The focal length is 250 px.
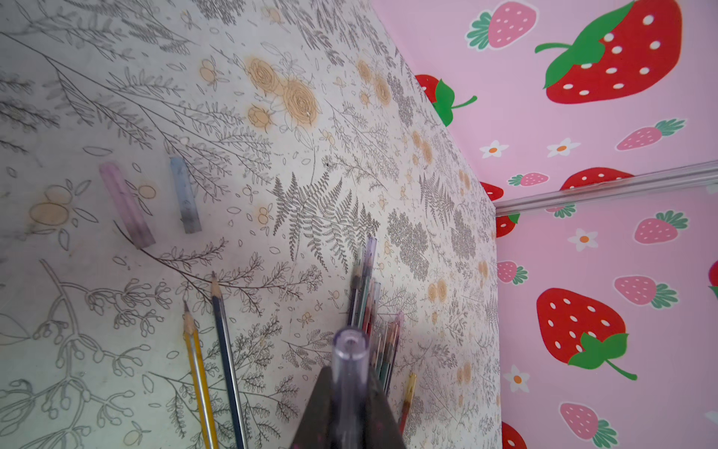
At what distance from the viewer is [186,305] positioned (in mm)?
161

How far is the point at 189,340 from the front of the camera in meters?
0.158

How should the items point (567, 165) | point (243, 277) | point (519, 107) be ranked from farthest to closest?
point (567, 165) → point (519, 107) → point (243, 277)

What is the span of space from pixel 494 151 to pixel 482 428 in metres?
0.574

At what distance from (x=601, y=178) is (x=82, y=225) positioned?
0.941m

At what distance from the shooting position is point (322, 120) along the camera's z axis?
0.883ft

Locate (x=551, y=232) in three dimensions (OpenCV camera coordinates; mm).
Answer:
(567, 0, 705)

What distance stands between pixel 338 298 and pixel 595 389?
0.681 m

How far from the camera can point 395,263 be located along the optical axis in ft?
1.115

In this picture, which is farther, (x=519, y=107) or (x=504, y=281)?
(x=504, y=281)

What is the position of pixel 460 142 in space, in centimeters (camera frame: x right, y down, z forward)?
(26.9, -20.5, 60.7)

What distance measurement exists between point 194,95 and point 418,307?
1.139 ft

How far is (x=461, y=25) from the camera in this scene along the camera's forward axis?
0.398m

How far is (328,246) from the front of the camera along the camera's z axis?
25.5 cm

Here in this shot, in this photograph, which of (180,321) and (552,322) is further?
(552,322)

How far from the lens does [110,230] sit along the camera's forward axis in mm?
139

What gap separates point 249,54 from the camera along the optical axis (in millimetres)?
214

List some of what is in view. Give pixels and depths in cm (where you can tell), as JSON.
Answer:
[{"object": "blue pencil", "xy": [230, 366], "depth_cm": 17.1}, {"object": "yellow pencil", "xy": [200, 381], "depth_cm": 15.9}, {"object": "clear purple protective cover", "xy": [349, 348]}]
